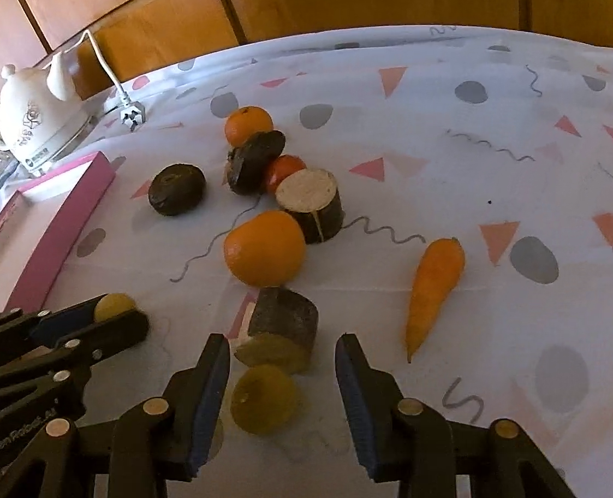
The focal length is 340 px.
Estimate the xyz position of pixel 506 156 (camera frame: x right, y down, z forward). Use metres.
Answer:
(0.139, -0.063, 0.196)

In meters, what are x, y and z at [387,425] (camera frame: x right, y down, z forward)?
(0.020, 0.042, 0.072)

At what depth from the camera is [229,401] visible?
0.437 ft

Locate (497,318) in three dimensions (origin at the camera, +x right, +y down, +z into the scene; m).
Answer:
(0.087, 0.031, 0.133)

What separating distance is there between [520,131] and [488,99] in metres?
0.046

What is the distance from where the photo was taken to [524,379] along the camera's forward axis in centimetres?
11.2

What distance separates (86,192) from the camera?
0.250 m

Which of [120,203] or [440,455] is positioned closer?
[440,455]

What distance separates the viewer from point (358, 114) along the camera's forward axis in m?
0.257

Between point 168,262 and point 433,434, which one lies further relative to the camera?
point 168,262

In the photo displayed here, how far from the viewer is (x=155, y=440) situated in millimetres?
63

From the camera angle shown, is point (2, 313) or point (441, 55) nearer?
point (2, 313)

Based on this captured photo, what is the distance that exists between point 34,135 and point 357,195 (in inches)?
18.88

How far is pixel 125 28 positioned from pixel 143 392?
521mm

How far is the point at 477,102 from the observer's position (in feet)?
0.776

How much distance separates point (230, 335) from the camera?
0.516 ft

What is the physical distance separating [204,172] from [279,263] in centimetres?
14.0

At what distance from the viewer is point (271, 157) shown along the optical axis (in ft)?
0.670

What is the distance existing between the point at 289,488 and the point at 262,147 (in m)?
0.184

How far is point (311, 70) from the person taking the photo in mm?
335

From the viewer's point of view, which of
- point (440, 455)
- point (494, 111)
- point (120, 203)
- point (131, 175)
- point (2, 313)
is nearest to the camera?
point (440, 455)

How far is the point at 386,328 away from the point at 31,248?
330 mm

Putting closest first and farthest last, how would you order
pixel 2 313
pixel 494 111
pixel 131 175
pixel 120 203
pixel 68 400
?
pixel 68 400 < pixel 2 313 < pixel 494 111 < pixel 120 203 < pixel 131 175
